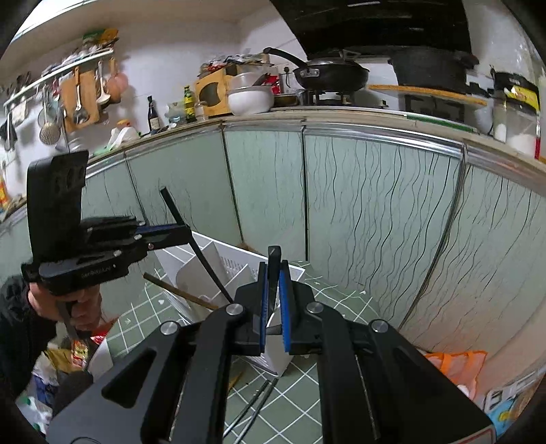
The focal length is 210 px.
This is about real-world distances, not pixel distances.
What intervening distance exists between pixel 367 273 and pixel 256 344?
25.43 inches

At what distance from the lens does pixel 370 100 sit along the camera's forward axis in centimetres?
84.8

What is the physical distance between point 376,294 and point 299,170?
48.7cm

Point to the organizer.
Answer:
[293,270]

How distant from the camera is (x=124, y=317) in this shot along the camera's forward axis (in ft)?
1.172

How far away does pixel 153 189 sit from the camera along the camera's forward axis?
74.6cm

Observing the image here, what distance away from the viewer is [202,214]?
954 mm

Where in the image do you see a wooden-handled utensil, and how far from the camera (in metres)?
(177, 290), 0.188 metres

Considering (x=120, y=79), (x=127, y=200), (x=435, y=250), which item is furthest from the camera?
(x=120, y=79)

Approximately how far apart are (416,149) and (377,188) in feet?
0.485

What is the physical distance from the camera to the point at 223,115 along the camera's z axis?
1.095 metres

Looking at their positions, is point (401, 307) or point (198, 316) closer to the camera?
point (198, 316)

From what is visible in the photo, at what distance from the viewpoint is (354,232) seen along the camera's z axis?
0.594 metres

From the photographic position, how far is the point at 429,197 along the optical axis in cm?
37.9

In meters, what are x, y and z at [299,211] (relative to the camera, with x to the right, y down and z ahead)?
(0.101, -0.024, 0.736)

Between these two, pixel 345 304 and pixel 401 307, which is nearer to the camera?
pixel 345 304

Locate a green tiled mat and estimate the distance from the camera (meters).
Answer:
[341, 301], 0.375 meters

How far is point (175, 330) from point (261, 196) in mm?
819

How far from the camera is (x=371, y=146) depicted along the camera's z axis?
44.6 centimetres

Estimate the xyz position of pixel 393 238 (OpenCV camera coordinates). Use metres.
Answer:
(0.330, 0.054, 0.497)
